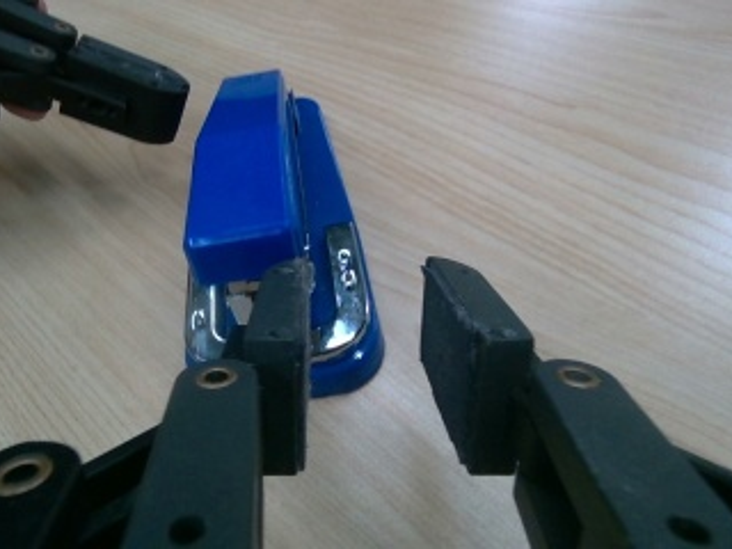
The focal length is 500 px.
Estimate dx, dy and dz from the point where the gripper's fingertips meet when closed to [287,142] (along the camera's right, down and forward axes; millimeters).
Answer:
(-19, -38, 7)

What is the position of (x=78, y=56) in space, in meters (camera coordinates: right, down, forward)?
(-0.097, -0.074, 0.159)

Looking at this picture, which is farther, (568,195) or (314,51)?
(314,51)

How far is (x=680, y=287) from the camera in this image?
159 millimetres

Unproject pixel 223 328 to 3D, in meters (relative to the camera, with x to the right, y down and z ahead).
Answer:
(-0.040, 0.015, 0.137)

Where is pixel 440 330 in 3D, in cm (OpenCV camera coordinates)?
(1.3, 1.0, 8.8)

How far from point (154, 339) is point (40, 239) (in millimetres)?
77

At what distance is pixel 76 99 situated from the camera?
16.2cm

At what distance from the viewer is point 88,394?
0.145 metres

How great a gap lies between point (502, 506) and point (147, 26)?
316 millimetres

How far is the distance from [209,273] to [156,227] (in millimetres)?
101

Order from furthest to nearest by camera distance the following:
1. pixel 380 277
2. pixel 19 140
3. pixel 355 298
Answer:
pixel 19 140
pixel 380 277
pixel 355 298

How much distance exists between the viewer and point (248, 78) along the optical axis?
0.562 ft

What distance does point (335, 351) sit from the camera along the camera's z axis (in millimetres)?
136

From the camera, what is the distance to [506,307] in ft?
0.265

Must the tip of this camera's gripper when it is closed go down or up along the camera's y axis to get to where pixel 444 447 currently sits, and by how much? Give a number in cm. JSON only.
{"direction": "down", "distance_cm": 3.9}

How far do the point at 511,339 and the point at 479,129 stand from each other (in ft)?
0.522

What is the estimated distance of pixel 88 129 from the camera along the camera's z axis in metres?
0.230

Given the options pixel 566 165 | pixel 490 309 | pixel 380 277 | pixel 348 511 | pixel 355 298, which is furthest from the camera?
pixel 566 165

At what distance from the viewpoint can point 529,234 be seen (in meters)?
0.175

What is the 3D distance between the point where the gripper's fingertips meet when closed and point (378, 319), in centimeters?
3.5

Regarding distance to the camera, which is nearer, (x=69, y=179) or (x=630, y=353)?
(x=630, y=353)

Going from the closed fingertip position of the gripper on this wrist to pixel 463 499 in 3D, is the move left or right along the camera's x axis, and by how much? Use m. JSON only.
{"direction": "right", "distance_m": 0.023}

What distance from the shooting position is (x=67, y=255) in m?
0.180

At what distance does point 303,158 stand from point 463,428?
134 mm

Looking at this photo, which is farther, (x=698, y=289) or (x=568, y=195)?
(x=568, y=195)

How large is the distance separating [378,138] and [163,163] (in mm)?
94
